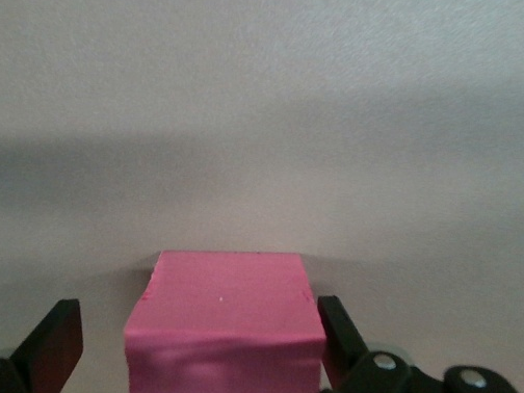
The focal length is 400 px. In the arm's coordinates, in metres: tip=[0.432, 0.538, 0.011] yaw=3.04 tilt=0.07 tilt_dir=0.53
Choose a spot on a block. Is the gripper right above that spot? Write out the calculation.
Block: pixel (225, 321)
Where the gripper would land: (200, 302)
Gap right in the picture ~ 0.013 m
Gap up in the picture ~ 0.015 m (measured parallel to the ground, though from here the point appears below the landing spot)
Picture right, in the arm's axes = (cos(yaw), sin(yaw)) = (cos(3.04), sin(3.04)) = (-0.995, 0.101)
Picture up, in the arm's axes = (-sin(yaw), cos(yaw)) = (-0.101, -0.995)
Move = gap right * picture right + gap up * picture up = 0.013 * (-0.995, 0.101) + 0.015 * (-0.101, -0.995) = (-0.014, -0.014) m
Target = tip + move = (0.432, 0.538) + (-0.014, -0.014) = (0.418, 0.524) m
Length of the move = sqrt((-0.014)**2 + (-0.014)**2) = 0.01980 m
Lined up (within 0.02 m)? 0.01980 < 0.02, so yes
